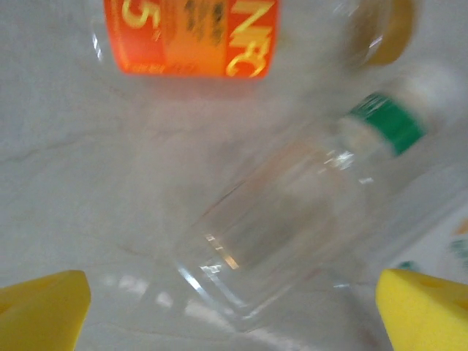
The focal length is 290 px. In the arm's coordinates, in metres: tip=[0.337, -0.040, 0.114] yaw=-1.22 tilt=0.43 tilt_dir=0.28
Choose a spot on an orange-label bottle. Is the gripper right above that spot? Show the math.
Orange-label bottle: pixel (212, 38)
Spot straight below the gripper: (226, 226)
Offset right in the picture ≈ -0.007 m
Offset up in the picture ≈ 0.097 m
Picture right, in the arm's axes = (cos(yaw), sin(yaw)) = (cos(-1.22), sin(-1.22)) = (0.344, -0.939)
Picture up, in the arm's axes = (-sin(yaw), cos(yaw)) = (0.939, 0.344)
Move = offset right × picture right + offset up × picture up = -0.007 × (0.344, -0.939) + 0.097 × (0.939, 0.344) = (0.089, 0.040) m
New position = tip + move = (0.337, -0.040) + (0.089, 0.040) = (0.426, 0.000) m
Length of the move = √(0.089² + 0.040²) = 0.098 m
Lined up (within 0.02 m)? 0.098 ≥ 0.02, so no
